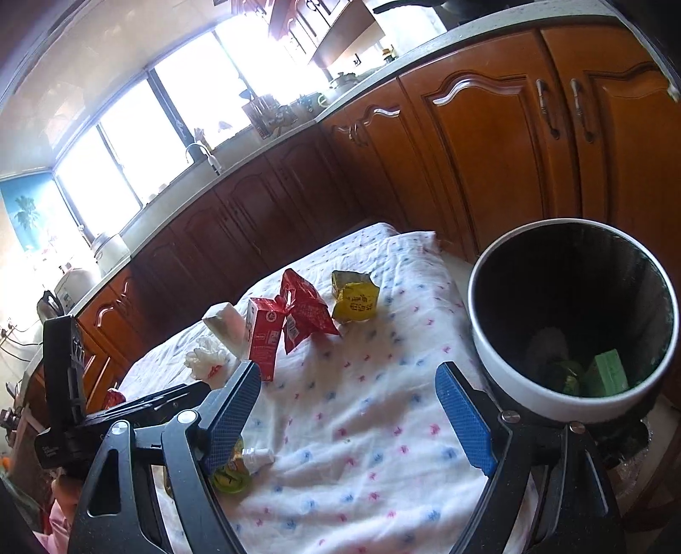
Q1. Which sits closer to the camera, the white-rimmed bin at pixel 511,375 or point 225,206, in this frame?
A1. Pretty sure it's the white-rimmed bin at pixel 511,375.

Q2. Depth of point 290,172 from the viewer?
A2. Its depth is about 134.9 centimeters.

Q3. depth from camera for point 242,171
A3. The camera is 126.0 centimeters from point 242,171.

